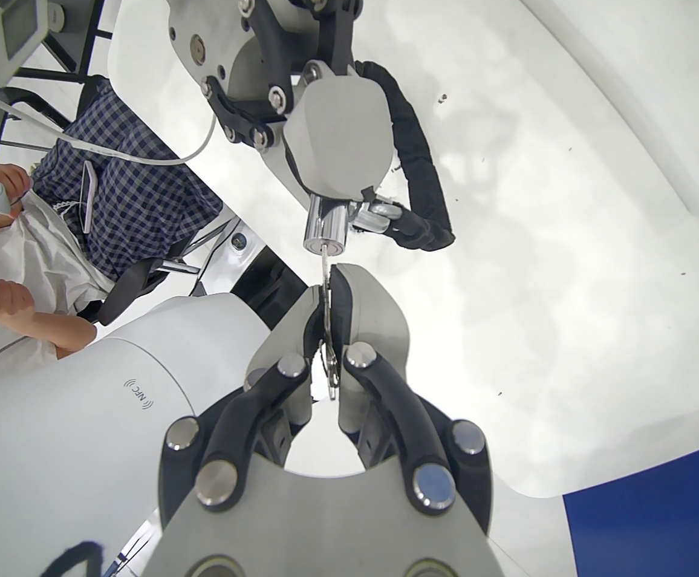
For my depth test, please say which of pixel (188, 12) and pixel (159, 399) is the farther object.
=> pixel (159, 399)
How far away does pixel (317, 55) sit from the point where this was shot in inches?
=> 4.2 inches
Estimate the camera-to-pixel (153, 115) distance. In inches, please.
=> 16.6 inches
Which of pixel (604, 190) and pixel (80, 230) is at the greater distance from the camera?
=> pixel (80, 230)
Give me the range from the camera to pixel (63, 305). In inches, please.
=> 25.4 inches
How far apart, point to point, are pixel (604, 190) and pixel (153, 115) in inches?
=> 24.0 inches
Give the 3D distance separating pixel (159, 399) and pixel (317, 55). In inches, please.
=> 14.2 inches
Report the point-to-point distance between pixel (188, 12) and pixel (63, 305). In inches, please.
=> 33.4 inches
